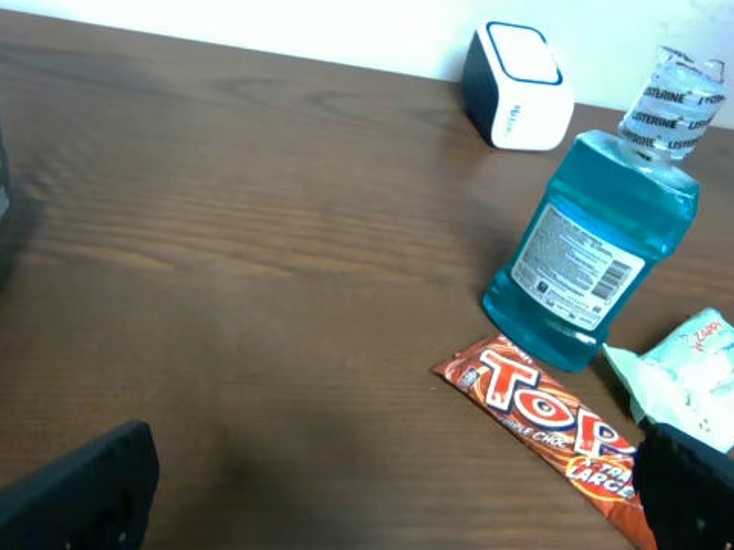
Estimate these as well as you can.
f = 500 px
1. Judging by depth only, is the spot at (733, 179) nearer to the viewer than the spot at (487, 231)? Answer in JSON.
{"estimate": false}
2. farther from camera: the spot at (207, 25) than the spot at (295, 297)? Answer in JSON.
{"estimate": true}
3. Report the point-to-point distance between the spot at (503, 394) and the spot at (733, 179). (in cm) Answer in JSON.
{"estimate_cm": 50.4}
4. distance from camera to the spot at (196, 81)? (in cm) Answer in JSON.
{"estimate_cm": 47.6}
